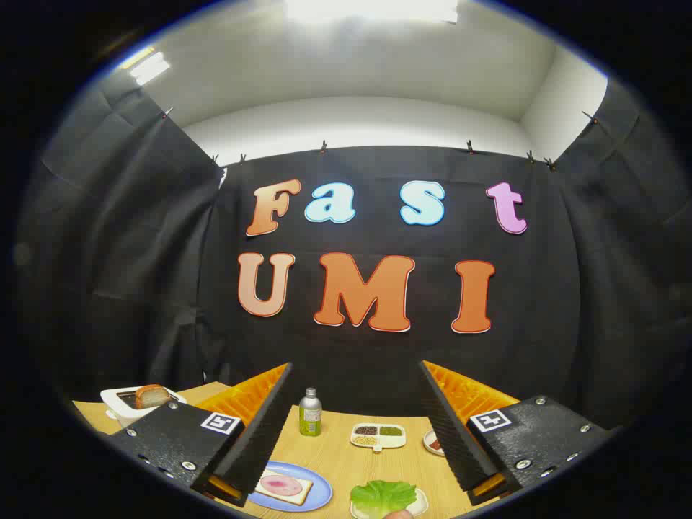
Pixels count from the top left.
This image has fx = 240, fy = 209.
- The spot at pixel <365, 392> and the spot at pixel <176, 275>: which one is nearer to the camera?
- The spot at pixel <365, 392>.
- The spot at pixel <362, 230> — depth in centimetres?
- 96.5 cm.
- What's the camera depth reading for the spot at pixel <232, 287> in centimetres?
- 108.2 cm.
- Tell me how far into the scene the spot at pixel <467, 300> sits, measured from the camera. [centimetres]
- 77.9 cm.
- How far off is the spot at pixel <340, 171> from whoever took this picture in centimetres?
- 109.7 cm.
